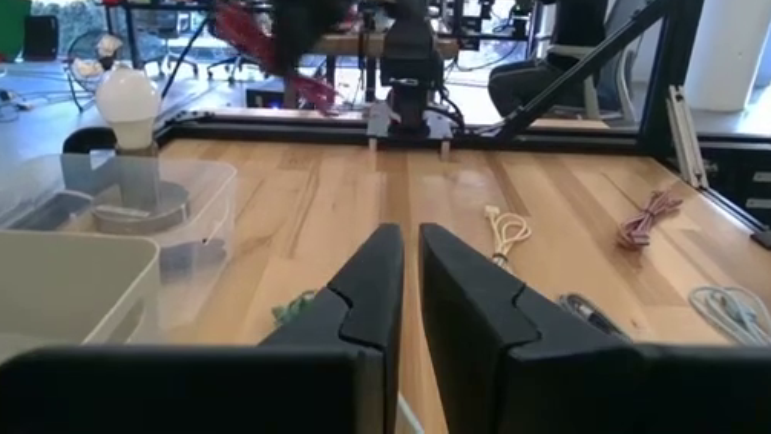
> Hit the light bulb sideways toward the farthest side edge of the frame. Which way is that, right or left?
Right
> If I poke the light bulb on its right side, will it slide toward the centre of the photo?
No
